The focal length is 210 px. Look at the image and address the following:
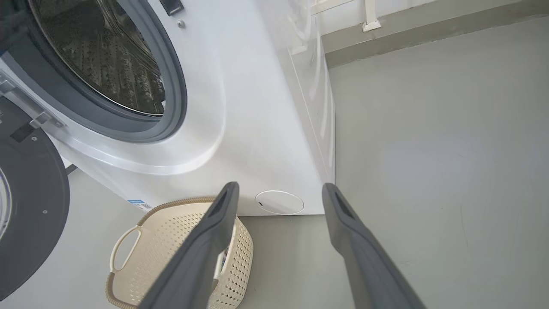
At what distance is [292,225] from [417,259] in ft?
0.84

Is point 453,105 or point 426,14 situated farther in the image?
point 426,14

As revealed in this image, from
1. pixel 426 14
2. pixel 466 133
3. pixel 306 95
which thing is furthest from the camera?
pixel 426 14

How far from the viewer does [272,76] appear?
249mm

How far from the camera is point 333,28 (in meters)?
0.98

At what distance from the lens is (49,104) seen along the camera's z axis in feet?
1.28

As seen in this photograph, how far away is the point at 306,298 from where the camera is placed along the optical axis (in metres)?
0.39

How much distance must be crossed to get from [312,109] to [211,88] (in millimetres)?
165

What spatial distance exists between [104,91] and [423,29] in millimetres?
1052

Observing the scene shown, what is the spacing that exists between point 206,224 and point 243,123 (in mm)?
247

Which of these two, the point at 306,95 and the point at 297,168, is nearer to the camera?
the point at 306,95

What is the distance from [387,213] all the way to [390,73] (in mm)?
563

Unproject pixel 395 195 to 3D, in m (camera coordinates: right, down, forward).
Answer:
(0.267, 0.097, 0.458)

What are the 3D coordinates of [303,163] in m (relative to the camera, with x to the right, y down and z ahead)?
(0.049, 0.019, 0.357)

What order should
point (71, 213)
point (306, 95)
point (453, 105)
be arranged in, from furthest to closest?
point (71, 213)
point (453, 105)
point (306, 95)

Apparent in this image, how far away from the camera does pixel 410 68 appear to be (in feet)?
2.41

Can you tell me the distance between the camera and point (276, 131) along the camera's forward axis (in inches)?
12.33

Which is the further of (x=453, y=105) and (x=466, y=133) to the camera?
(x=453, y=105)

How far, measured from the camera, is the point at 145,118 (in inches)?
18.31

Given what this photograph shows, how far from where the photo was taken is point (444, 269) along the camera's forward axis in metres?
0.34

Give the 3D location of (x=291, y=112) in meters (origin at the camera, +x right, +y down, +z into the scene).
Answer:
(0.023, -0.054, 0.284)

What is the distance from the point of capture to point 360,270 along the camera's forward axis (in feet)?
0.20

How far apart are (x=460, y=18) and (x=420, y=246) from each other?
0.84m
